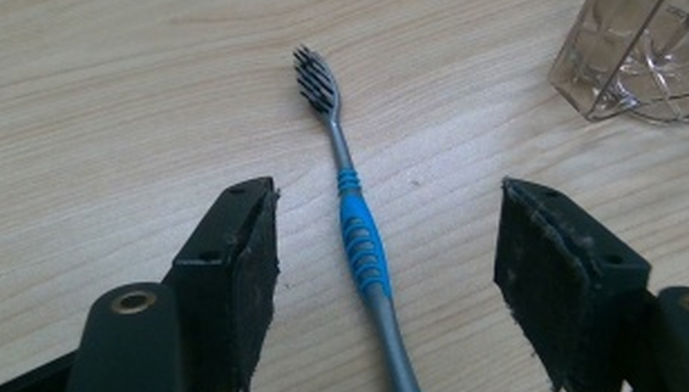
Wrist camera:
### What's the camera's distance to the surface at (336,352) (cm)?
It's 16.3cm away.

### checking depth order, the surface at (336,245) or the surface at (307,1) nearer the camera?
The surface at (336,245).

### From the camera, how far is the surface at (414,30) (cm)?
About 21.9cm.

